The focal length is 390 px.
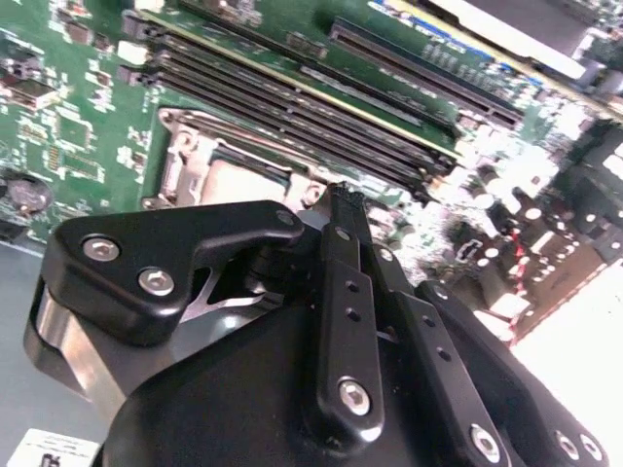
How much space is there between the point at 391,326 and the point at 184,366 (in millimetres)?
52

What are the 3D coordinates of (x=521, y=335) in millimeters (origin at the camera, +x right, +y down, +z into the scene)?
(112, 55, 203)

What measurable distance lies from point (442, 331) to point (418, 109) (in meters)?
0.116

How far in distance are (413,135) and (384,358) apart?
0.306 feet

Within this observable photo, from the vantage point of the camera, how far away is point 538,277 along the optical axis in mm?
203

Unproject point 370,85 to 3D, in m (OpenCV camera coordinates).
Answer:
(0.027, -0.065, 0.171)

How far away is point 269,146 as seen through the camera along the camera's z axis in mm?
187

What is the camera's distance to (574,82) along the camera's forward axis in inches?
4.13

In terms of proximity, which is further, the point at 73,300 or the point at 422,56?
the point at 422,56

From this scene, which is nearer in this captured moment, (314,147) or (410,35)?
(410,35)

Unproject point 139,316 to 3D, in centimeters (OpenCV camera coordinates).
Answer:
(-3.0, 1.5, 6.6)

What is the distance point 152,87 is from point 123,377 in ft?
0.503

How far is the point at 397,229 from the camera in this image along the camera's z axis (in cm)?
21.3

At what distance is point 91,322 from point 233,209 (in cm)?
4.7

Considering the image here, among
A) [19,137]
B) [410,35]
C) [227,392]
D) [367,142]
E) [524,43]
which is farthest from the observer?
[19,137]

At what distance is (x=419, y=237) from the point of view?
209 millimetres

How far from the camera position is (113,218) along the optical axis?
0.264 ft

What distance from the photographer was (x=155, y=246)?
0.079 m

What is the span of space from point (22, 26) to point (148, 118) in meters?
0.062

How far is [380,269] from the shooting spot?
114mm

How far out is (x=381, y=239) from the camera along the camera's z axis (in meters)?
0.217

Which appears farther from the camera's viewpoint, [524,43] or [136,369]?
[524,43]

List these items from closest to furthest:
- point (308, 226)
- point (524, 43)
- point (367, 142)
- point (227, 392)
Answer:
1. point (227, 392)
2. point (524, 43)
3. point (308, 226)
4. point (367, 142)
